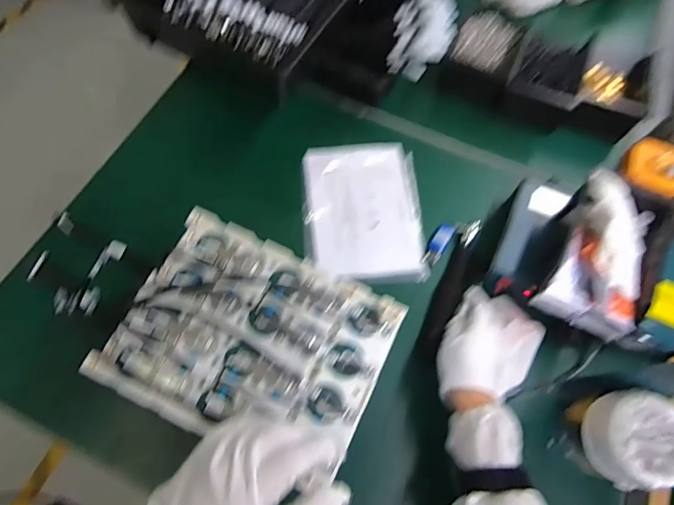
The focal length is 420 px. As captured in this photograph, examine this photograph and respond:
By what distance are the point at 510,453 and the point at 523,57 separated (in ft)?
1.869

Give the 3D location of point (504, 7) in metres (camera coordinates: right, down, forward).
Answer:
(0.317, -0.465, 0.803)

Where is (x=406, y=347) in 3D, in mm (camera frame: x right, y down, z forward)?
(90, 122, 547)

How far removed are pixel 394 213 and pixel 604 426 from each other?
360 mm

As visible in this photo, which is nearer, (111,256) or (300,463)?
(300,463)

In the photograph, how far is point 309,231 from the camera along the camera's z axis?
614mm

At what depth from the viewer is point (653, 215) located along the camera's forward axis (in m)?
0.507

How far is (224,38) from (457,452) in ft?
2.027

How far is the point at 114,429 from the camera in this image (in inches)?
29.72

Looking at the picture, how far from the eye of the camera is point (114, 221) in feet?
2.137

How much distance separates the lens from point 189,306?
1.336ft

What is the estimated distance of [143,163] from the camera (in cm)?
66.9

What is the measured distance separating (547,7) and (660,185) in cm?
42.9

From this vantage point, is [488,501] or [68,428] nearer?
[488,501]

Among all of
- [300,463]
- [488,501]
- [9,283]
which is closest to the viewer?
[300,463]

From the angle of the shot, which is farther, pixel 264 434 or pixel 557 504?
pixel 557 504

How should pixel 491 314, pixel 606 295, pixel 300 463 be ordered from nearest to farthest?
pixel 300 463 → pixel 606 295 → pixel 491 314

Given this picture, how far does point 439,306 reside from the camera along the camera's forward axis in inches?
21.71

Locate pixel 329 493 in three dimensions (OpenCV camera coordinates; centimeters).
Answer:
(-0.5, 15.8, 27.8)

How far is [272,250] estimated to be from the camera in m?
0.423

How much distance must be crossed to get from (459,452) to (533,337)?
19.7 cm

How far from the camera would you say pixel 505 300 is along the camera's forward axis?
1.798 feet

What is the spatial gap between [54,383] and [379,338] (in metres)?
0.561
